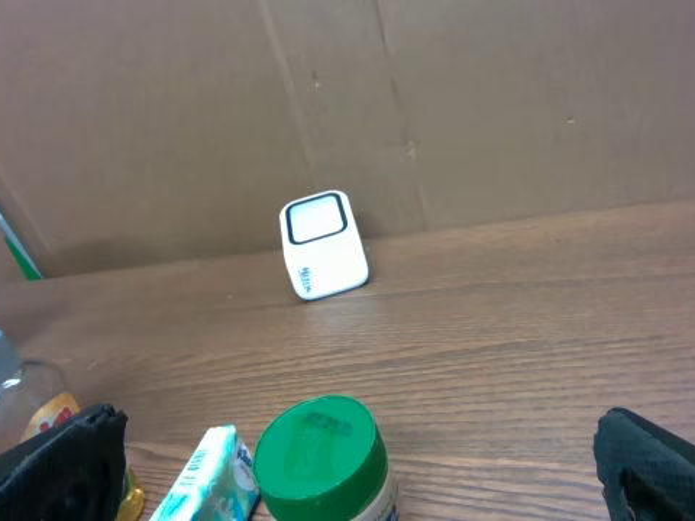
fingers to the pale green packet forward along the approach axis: 4.8 in
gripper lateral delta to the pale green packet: left by 3.7 in
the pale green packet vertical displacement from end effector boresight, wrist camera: down by 6.6 in
